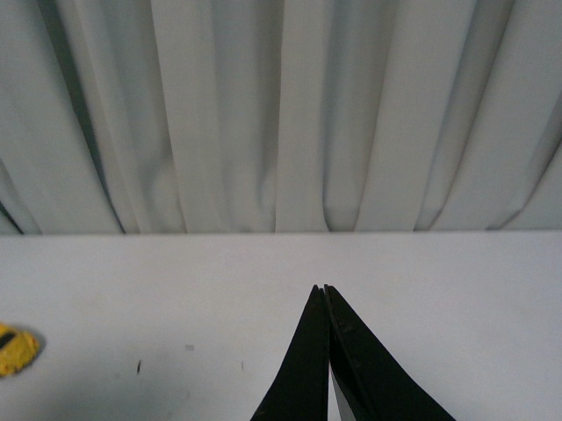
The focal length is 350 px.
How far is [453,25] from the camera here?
374 mm

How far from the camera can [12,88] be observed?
427 millimetres

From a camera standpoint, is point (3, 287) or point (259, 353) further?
point (3, 287)

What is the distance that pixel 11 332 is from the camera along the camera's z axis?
0.38 meters

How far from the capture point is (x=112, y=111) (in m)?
0.45

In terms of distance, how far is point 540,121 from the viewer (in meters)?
0.45

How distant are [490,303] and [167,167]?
482 mm

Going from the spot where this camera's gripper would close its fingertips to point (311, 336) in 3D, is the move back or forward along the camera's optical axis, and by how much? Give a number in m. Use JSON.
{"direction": "back", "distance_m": 0.024}

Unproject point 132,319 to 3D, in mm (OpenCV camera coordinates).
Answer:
(-187, 132, 435)

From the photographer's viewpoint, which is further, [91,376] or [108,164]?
[108,164]

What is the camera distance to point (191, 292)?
0.47 metres

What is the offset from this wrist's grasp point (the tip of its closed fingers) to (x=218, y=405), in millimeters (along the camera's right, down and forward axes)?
(-70, 164, 239)

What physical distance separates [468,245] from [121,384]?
0.52 metres

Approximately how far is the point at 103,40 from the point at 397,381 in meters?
0.46

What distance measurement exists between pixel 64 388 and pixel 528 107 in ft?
2.04

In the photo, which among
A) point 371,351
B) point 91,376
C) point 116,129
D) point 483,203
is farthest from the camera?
point 483,203

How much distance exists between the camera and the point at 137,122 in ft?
1.53

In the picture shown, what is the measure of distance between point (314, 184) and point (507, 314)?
29.8cm

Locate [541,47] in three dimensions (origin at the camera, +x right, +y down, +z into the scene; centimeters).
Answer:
(29.3, -18.8, 39.0)

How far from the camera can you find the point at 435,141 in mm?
460

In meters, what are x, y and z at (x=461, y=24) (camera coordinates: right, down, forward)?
(0.194, -0.205, 0.374)

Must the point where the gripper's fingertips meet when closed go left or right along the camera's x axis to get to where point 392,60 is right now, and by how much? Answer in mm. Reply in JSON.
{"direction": "right", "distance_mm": 119}

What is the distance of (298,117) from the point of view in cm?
42.9

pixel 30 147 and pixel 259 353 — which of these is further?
pixel 30 147

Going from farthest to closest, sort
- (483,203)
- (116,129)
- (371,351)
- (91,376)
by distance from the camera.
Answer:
(483,203), (116,129), (91,376), (371,351)

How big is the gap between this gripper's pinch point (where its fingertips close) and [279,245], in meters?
0.46
